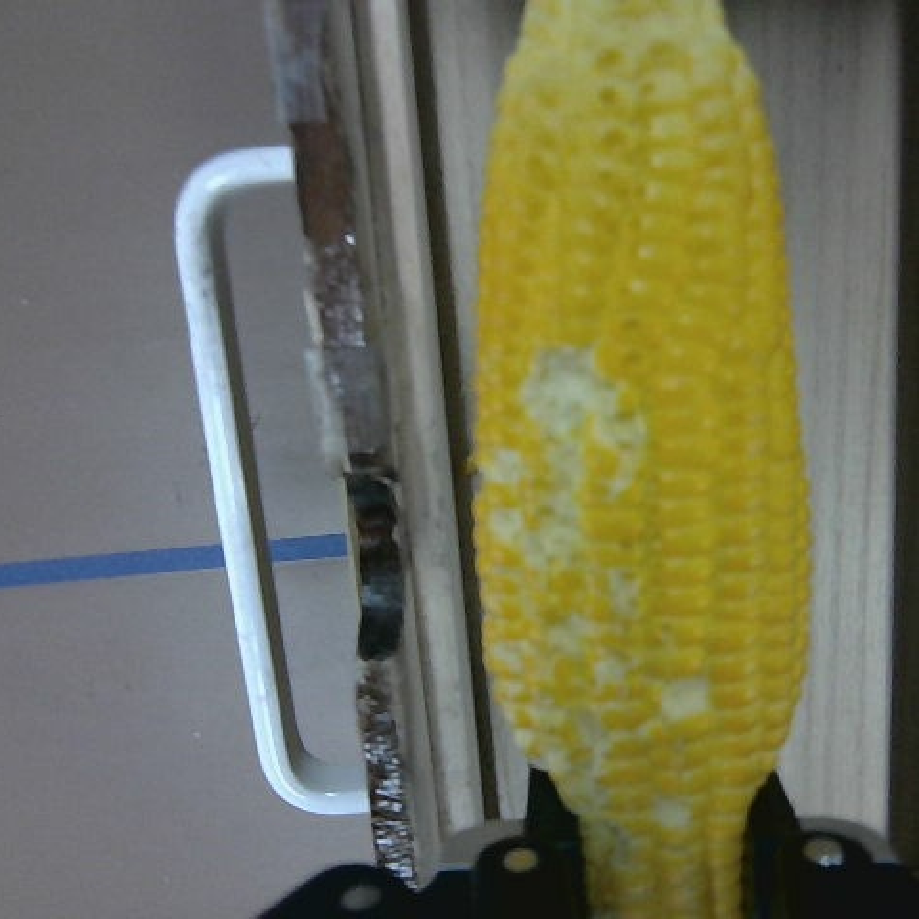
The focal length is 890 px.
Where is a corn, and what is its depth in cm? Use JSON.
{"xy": [640, 506], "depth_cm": 11.2}
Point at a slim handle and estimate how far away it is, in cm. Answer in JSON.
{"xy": [322, 785], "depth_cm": 23.0}
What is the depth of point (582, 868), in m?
0.123
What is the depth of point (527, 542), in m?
0.118
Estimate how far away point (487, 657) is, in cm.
12.9
